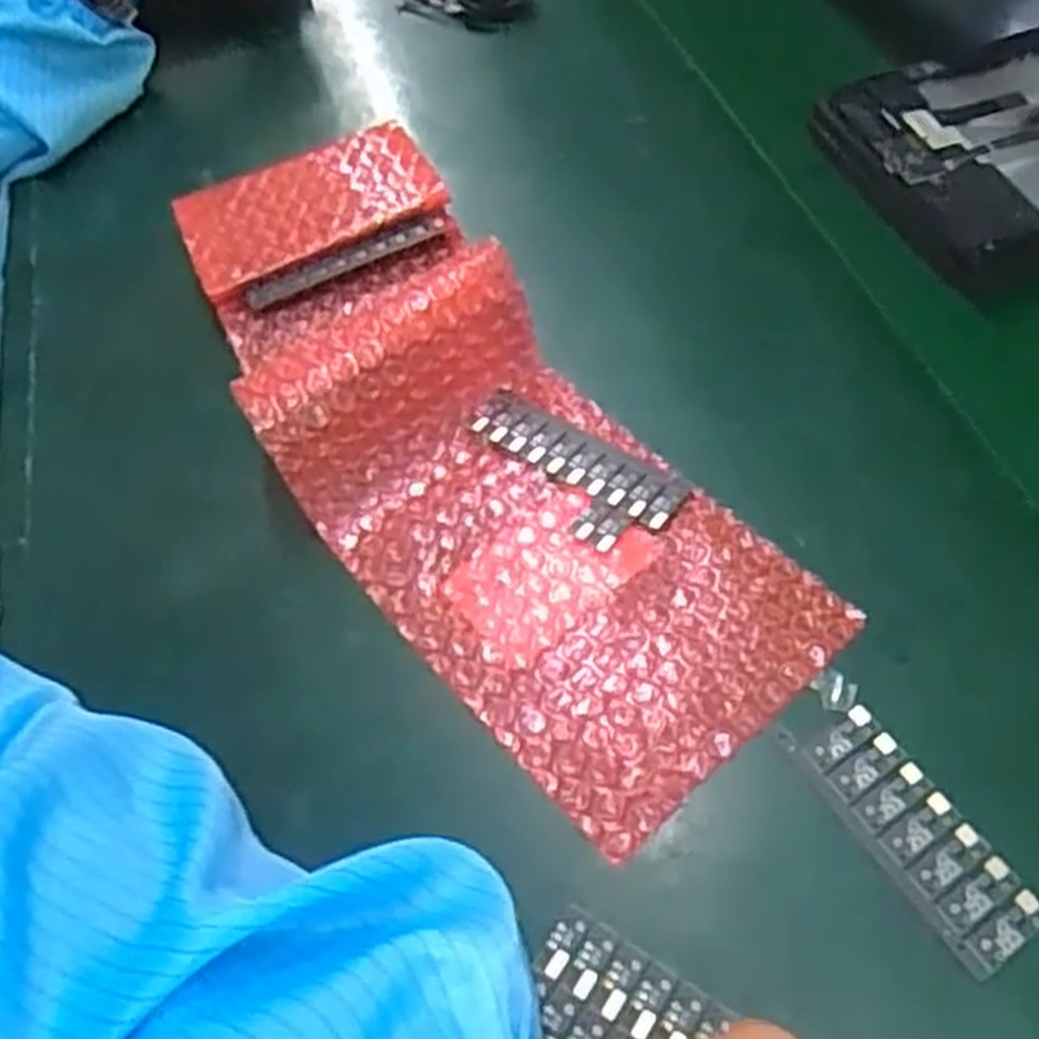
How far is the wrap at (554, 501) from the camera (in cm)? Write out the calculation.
Endpoints: (203, 188), (737, 754)
Real span ≈ 32.0 cm
Span in pixels = √((737 − 203)² + (754 − 188)²) = 778 px
Focal length ≈ 1010 px
Distance = focal length × real span / span in pixels = 1010 × 32.0 / 778 = 41.5 cm
